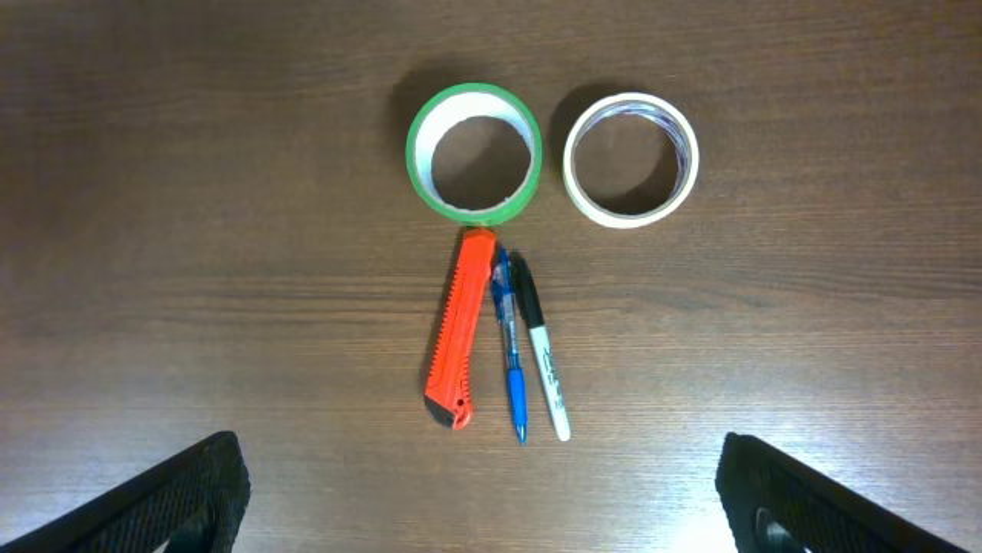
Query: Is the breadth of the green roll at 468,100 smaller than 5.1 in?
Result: yep
